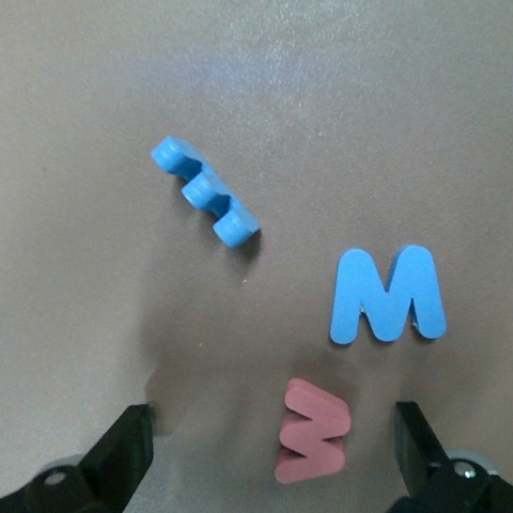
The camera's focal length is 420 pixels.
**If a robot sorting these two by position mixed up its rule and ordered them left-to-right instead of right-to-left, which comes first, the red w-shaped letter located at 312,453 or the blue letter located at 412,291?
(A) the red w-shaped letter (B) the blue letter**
(A)

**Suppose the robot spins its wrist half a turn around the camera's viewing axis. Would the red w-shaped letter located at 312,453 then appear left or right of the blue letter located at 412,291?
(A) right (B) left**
(A)

